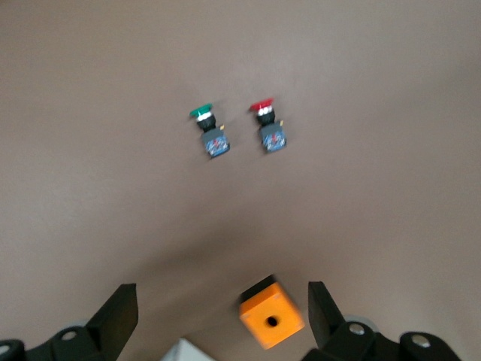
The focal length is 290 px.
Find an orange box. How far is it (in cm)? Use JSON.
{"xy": [271, 316], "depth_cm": 46.9}
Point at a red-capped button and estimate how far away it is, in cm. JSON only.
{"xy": [264, 103], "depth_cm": 44.5}
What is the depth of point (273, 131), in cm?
44.7
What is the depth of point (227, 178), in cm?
48.9
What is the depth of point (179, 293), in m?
0.53
